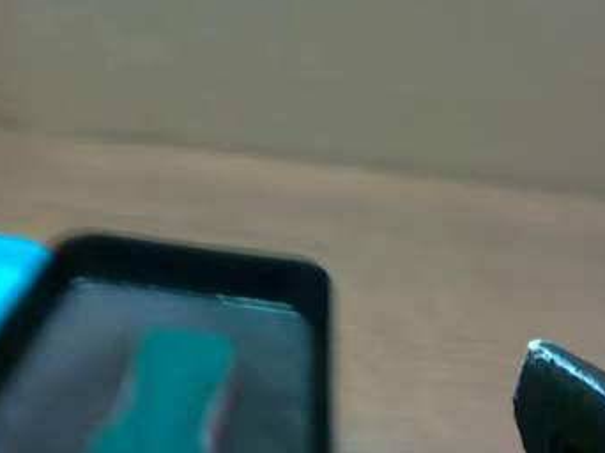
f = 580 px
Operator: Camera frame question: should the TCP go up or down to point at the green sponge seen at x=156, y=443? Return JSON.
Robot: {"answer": "down"}
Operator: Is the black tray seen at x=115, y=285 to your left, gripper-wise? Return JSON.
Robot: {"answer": true}
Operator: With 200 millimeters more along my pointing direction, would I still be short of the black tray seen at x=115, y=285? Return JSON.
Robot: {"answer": true}
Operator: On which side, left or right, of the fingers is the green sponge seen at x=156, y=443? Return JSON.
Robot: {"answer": "left"}
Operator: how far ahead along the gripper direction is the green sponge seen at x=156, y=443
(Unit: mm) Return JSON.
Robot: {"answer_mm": 111}
